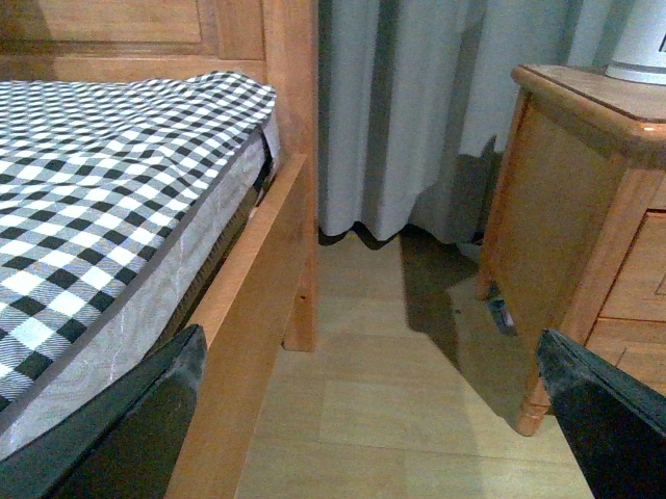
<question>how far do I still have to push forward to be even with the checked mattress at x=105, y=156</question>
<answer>216 millimeters.</answer>
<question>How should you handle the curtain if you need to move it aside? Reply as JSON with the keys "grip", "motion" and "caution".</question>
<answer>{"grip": "pinch a fold of the fabric gently", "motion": "slide it slowly sideways", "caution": "do not pull down hard or snag the cloth"}</answer>
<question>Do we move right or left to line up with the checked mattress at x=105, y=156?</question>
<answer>Left.</answer>
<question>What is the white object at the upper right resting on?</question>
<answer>The white object is on top of the wooden cabinet with drawers.</answer>
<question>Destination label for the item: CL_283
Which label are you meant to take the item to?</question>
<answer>CL_283</answer>
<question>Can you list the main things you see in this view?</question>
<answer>I see a wooden bed frame with a checked mattress, a grey curtain, a wooden cabinet with drawers, a white object on top of it, and a pale floor.</answer>
